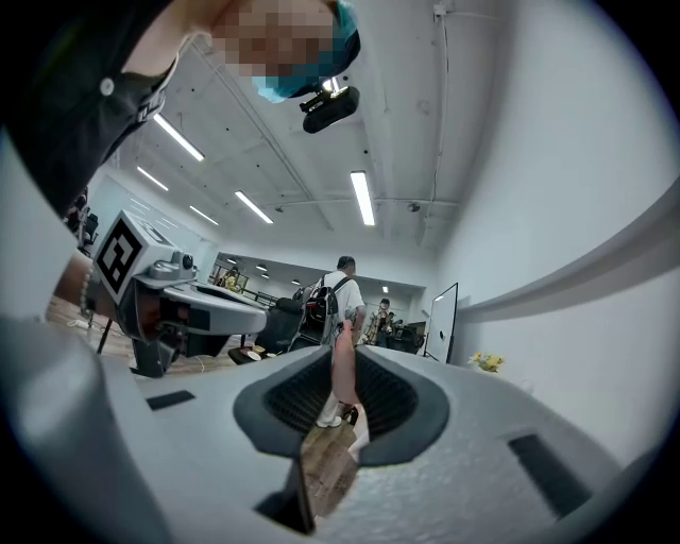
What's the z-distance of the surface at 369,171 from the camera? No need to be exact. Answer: 2.5 m
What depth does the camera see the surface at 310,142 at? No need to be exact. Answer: 2.2 m
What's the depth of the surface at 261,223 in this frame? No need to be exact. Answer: 5.7 m
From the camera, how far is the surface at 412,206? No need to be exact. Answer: 2.2 m
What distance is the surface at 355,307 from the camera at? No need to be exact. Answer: 1.4 m
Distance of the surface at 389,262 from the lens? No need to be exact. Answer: 3.8 m
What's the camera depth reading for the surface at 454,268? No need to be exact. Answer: 2.1 m
